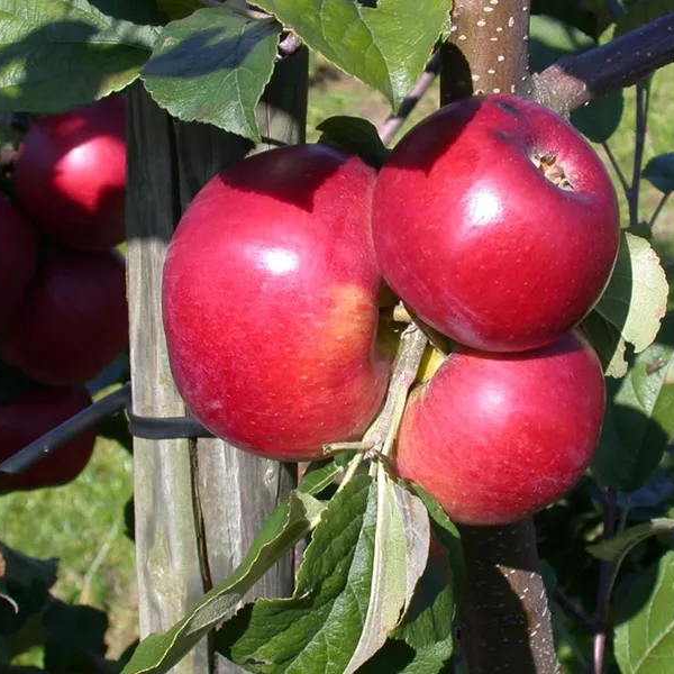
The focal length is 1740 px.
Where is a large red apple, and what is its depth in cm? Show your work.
Pixel: (278, 302)
Endpoints: (275, 457), (282, 147)
Apparent size = √((282 - 275)² + (457 - 147)²) = 310 px
Physical size ≈ 8.0 cm
Depth = focal length · physical size / apparent size = 1740 · 8.0 / 310 = 44.9 cm
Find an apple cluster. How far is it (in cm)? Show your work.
Pixel: (428, 249)
Endpoints: (165, 300), (597, 300)
Apparent size = 597 - 165 = 432 px
Physical size ≈ 11.1 cm
Depth = focal length · physical size / apparent size = 1740 · 11.1 / 432 = 44.7 cm
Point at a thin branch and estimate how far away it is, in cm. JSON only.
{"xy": [65, 431], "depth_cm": 55.4}
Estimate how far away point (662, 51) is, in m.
0.51
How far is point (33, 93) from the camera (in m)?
0.48
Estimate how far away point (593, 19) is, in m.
0.66
